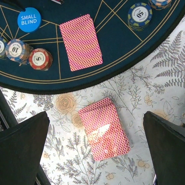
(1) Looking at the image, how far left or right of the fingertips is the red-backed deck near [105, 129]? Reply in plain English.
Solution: Best guess: 16 mm right.
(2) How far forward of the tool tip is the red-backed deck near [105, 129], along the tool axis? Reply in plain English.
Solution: Around 59 mm forward.
